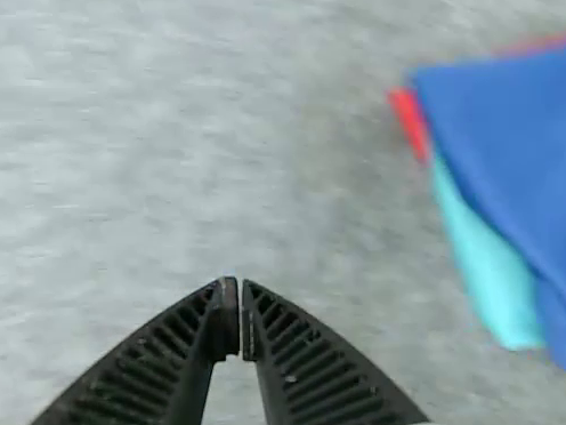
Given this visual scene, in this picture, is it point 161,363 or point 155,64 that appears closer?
point 161,363

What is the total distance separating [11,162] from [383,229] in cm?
20.2

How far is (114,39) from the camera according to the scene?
286 mm

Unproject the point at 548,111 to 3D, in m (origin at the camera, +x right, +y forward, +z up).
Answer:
(0.120, 0.243, 0.046)

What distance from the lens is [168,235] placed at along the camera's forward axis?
0.894 feet

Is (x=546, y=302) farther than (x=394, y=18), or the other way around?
(x=394, y=18)

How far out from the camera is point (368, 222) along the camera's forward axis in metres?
0.287

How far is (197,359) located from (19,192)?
0.674 ft

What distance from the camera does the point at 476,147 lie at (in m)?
0.241

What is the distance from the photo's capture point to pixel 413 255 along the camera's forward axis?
28.7 centimetres

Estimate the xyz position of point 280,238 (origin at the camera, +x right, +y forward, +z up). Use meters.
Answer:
(-0.002, 0.280, -0.014)

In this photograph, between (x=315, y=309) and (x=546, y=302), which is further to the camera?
(x=315, y=309)

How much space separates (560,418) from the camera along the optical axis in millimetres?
284

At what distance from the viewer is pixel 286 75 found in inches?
11.63

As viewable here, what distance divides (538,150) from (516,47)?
107mm

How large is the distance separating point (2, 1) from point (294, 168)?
187 mm

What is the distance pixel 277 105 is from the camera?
29.2 cm
